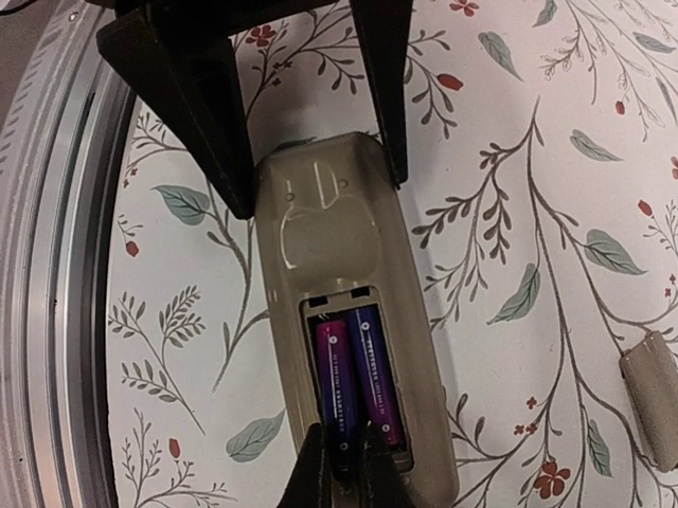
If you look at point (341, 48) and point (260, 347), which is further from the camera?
point (341, 48)

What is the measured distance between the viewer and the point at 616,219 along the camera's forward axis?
115mm

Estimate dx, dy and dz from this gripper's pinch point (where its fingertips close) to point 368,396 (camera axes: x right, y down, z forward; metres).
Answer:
(0.006, -0.012, 0.003)

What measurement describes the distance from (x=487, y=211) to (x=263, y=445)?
0.390ft

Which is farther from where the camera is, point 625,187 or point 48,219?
point 48,219

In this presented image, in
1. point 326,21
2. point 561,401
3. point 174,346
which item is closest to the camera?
point 561,401

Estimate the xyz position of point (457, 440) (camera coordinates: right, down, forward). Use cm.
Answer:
(4.0, 6.5, 10.9)

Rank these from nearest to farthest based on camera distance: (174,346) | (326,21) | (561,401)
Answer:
(561,401), (174,346), (326,21)

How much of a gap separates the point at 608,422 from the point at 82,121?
30.1cm

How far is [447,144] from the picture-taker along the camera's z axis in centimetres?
13.2

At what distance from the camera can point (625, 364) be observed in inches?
4.02

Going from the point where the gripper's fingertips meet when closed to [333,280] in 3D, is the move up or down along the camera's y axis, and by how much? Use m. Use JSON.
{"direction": "up", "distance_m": 0.044}

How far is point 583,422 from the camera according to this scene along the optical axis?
0.102 meters

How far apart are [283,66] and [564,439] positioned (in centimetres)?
19.5

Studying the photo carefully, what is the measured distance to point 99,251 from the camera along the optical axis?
0.493ft

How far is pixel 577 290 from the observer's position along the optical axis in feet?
0.371

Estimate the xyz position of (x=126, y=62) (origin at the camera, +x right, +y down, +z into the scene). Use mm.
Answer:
(-61, -54, 80)

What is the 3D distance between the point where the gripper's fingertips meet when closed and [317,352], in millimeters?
26

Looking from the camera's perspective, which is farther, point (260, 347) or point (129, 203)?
point (129, 203)

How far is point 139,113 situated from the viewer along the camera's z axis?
16.0 cm

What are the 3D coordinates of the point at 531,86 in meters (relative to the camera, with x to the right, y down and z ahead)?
(0.084, -0.073, 0.132)

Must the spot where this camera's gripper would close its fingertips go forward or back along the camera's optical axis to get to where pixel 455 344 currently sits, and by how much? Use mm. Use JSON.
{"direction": "forward", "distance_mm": 23}

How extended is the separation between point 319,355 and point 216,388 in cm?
5.2

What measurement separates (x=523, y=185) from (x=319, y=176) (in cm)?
7.7

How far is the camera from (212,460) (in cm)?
11.9

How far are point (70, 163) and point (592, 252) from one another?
10.18 inches

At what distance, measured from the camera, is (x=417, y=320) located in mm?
104
